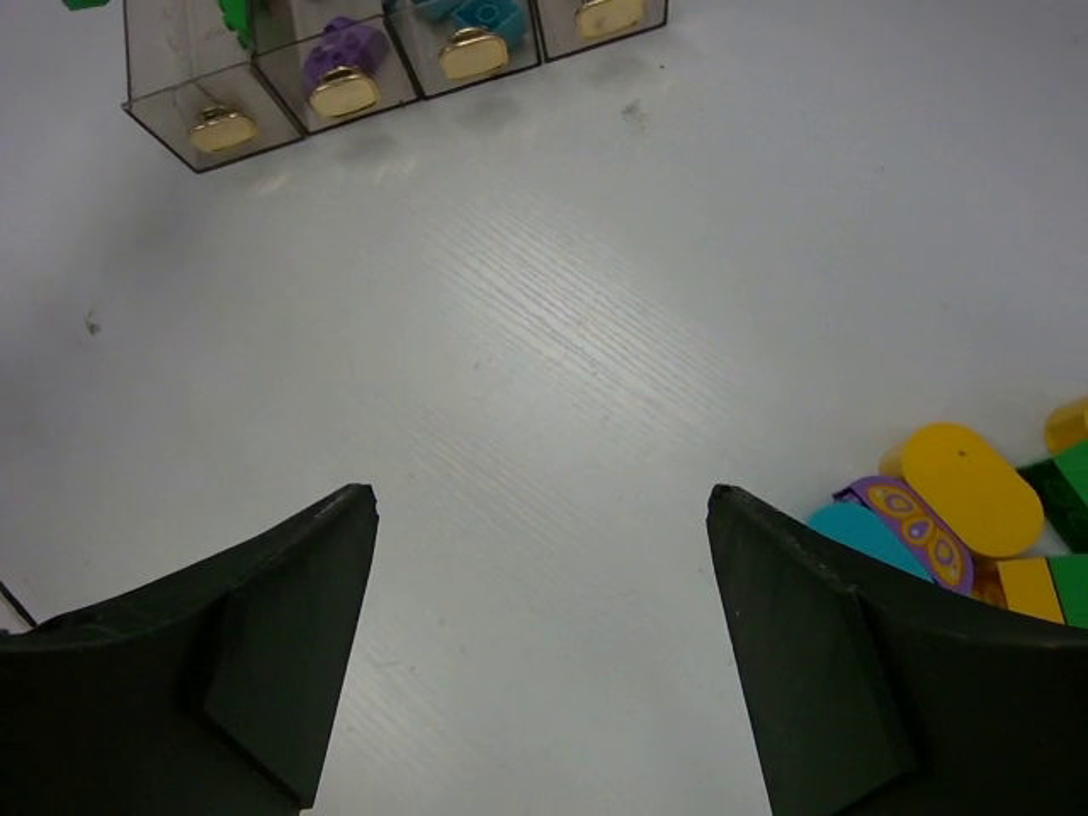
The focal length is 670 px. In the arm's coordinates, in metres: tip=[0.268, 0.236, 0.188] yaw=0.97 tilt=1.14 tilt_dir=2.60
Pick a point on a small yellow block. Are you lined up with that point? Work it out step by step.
Small yellow block: at (973, 488)
Spot straight below the gripper: (598, 555)
Offset right in the picture ≈ 0.163 m
Offset up in the picture ≈ 0.023 m
Picture right, in the arm's axes = (cos(yaw), sin(yaw)) = (cos(0.97), sin(0.97)) = (0.565, 0.825)
Picture up, in the arm's axes = (-sin(yaw), cos(yaw)) = (-0.825, 0.565)
Move = offset right × picture right + offset up × picture up = 0.163 × (0.565, 0.825) + 0.023 × (-0.825, 0.565) = (0.073, 0.147) m
Target = tip + move = (0.268, 0.236) + (0.073, 0.147) = (0.341, 0.383) m
Length of the move = √(0.073² + 0.147²) = 0.164 m
Lined up (within 0.02 m)? 0.164 ≥ 0.02, so no
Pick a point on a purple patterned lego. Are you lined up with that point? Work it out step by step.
Purple patterned lego: at (349, 43)
Spot straight below the gripper: (598, 555)
Offset right in the picture ≈ -0.126 m
Offset up in the picture ≈ 0.274 m
Picture right, in the arm's axes = (cos(yaw), sin(yaw)) = (cos(0.97), sin(0.97)) = (0.565, 0.825)
Picture up, in the arm's axes = (-sin(yaw), cos(yaw)) = (-0.825, 0.565)
Move = offset right × picture right + offset up × picture up = -0.126 × (0.565, 0.825) + 0.274 × (-0.825, 0.565) = (-0.297, 0.051) m
Target = tip + move = (0.268, 0.236) + (-0.297, 0.051) = (-0.029, 0.287) m
Length of the move = √((-0.297)² + 0.051²) = 0.301 m
Lined up (within 0.02 m)? 0.301 ≥ 0.02, so no
